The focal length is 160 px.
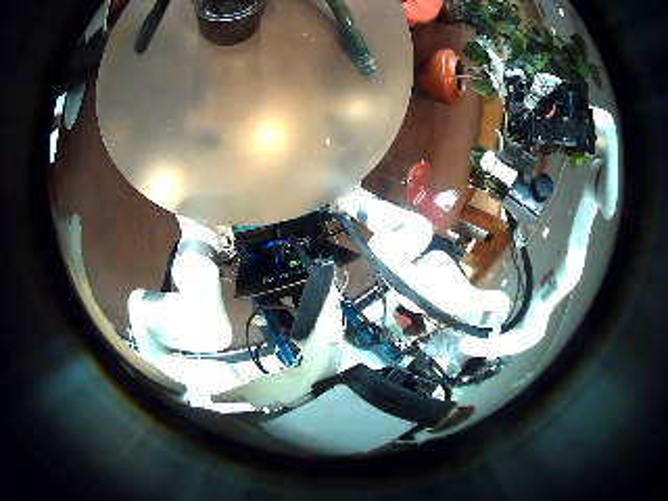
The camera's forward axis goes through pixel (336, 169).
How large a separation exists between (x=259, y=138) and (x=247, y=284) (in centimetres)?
36.2

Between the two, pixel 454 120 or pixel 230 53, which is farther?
pixel 454 120

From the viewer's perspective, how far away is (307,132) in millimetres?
339

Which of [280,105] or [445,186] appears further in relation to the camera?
[445,186]

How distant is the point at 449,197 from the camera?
4.578 feet

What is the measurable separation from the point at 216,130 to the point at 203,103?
0.055 meters

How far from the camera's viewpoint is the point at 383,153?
49.9 cm

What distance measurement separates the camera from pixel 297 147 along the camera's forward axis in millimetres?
336

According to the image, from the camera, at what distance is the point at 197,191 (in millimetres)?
241

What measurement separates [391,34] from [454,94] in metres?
1.573

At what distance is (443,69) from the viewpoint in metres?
1.237

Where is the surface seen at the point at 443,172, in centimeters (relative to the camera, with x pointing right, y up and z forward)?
(222.6, -5.3, 290.3)

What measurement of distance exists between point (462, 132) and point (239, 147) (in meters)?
4.268

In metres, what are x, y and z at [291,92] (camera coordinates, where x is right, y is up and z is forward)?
(-0.092, 0.155, 0.292)

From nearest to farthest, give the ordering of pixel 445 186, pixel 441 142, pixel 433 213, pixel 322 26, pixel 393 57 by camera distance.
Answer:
1. pixel 322 26
2. pixel 393 57
3. pixel 433 213
4. pixel 441 142
5. pixel 445 186

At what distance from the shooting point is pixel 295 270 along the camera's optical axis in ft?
1.290

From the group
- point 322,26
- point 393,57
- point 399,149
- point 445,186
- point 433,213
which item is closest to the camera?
point 322,26

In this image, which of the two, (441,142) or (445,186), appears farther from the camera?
(445,186)

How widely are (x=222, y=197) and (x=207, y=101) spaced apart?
7.34 inches

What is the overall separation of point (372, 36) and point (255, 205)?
52.4 centimetres

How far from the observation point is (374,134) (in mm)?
453

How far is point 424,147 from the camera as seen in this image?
2.119m

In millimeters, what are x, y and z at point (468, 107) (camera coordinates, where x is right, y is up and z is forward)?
(3242, 1529, 2980)
